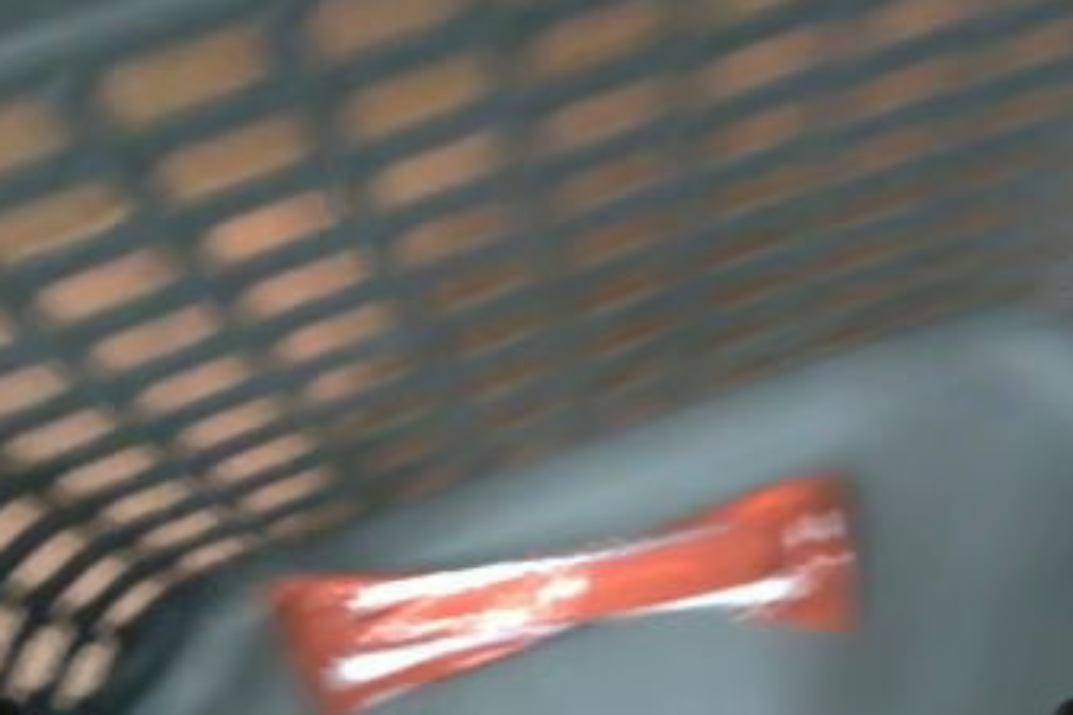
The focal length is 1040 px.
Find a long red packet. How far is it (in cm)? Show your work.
Position in the image: (391, 630)
Opposite edges: (290, 649), (853, 548)
Apparent span = √((853 − 290)² + (649 − 548)²) = 572 px
Actual span ≈ 18.6 cm
Depth = focal length × actual span / apparent span = 1040 × 18.6 / 572 = 33.8 cm
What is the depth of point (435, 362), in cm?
27.6
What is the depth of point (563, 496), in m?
0.350
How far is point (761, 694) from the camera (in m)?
0.322
